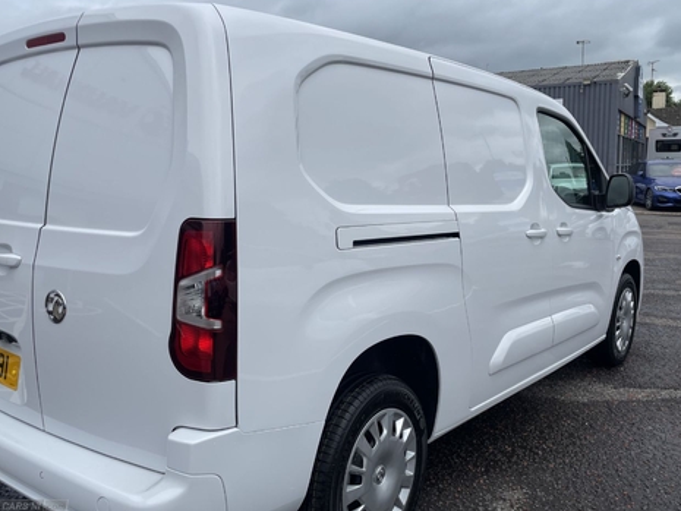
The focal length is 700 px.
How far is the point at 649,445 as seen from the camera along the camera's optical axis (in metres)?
3.79

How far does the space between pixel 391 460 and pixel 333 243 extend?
91 cm

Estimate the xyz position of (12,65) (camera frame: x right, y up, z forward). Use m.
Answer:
(-1.22, 0.71, 2.58)

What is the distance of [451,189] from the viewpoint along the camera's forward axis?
9.46ft

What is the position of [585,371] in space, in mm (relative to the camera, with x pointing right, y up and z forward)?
(1766, -836, 5104)

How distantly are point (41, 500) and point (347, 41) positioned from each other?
1.82 meters

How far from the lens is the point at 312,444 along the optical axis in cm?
222

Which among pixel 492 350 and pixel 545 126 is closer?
pixel 492 350

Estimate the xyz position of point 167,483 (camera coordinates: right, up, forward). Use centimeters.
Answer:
(-49, -65, 197)

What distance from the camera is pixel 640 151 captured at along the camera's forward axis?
35.7m

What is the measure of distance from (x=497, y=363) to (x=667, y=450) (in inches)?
49.2

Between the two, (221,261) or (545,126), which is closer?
(221,261)

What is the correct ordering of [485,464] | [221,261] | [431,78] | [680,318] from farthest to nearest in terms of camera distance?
[680,318] > [485,464] > [431,78] > [221,261]

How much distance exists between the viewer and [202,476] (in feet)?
6.40

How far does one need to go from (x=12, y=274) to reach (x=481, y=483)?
2257 millimetres

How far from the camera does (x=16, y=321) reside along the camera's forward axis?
236cm

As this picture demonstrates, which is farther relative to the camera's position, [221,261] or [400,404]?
[400,404]

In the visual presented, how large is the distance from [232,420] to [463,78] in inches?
73.8

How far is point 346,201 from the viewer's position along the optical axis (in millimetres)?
2334

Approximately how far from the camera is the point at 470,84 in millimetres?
3142

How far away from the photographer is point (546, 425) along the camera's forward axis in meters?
4.06

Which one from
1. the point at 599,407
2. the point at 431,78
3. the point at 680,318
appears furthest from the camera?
the point at 680,318

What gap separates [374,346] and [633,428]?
89.3 inches
